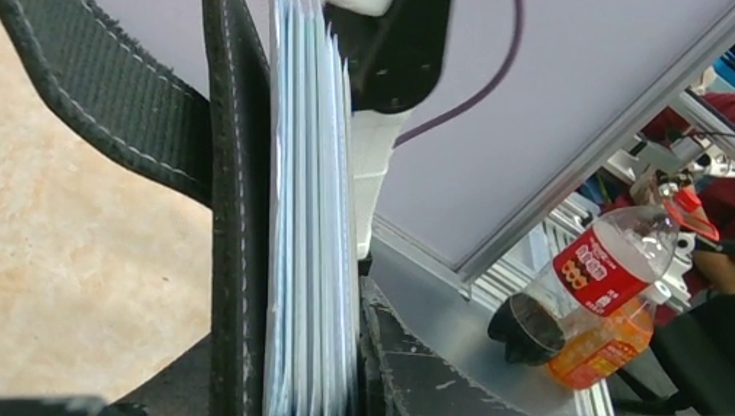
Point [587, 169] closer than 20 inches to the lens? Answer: nope
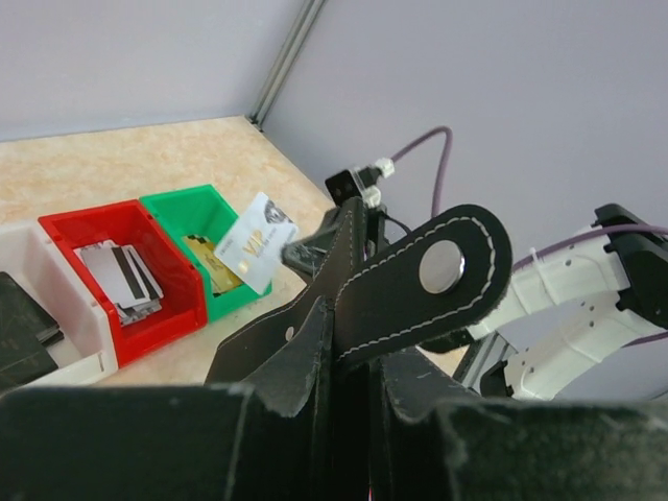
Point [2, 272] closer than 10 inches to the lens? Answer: nope
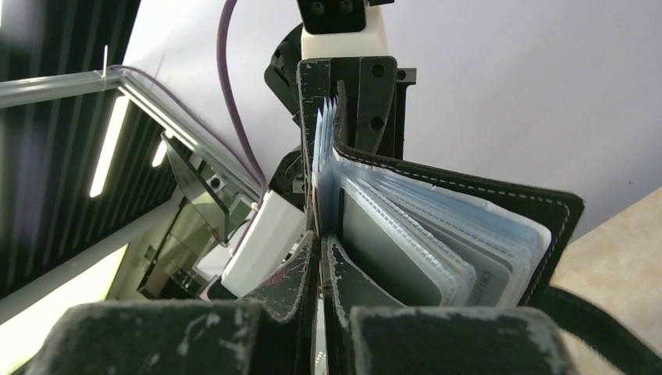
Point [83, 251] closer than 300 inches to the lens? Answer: yep
